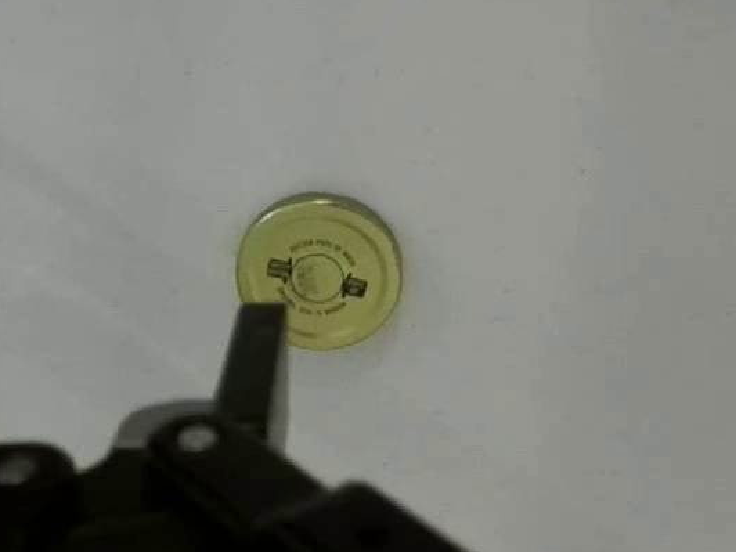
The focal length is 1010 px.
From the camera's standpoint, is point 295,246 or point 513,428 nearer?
point 295,246

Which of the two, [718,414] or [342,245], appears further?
[718,414]

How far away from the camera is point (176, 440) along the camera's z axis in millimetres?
114

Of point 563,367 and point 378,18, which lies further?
point 563,367

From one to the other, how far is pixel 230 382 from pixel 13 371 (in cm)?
34.0

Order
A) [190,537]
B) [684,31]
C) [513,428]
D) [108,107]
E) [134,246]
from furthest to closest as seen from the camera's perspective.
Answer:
[513,428]
[134,246]
[108,107]
[684,31]
[190,537]

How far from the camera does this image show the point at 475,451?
0.45 m

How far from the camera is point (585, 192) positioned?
0.39m

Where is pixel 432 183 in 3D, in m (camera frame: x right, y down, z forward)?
(0.025, -0.036, 0.392)

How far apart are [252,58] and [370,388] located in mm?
150

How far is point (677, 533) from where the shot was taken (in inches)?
18.19

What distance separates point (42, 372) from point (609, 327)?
9.51 inches

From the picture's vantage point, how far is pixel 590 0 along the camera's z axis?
358 millimetres

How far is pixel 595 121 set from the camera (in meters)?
0.38

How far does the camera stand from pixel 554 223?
39.7 cm

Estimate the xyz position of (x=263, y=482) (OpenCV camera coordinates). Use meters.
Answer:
(-0.011, 0.022, 0.108)

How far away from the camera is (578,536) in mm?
466

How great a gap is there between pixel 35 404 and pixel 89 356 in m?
0.04

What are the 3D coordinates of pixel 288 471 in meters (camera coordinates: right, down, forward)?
(-0.008, 0.021, 0.110)

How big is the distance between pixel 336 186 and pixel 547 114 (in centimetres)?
8.5

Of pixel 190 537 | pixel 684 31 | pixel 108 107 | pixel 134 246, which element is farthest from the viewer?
pixel 134 246

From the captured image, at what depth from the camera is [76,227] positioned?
41.1 centimetres

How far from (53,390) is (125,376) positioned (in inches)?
1.29
